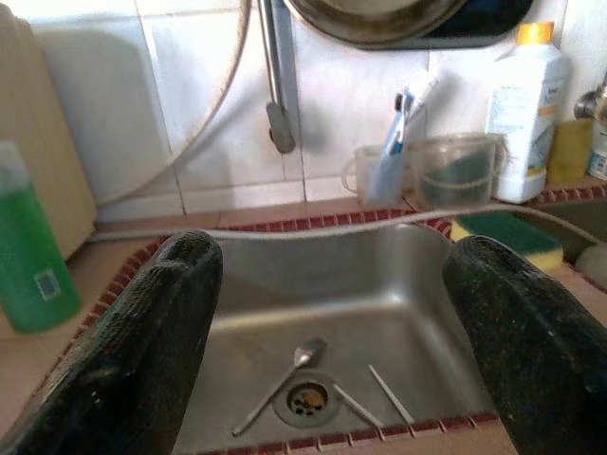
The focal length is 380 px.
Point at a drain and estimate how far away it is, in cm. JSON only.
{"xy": [306, 403], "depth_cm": 46.5}
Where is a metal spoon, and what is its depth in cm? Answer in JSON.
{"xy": [308, 353], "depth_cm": 53.0}
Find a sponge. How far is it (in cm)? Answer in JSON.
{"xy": [532, 244], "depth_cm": 39.7}
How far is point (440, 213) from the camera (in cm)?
51.4
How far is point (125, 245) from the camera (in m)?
0.516
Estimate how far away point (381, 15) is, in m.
0.452
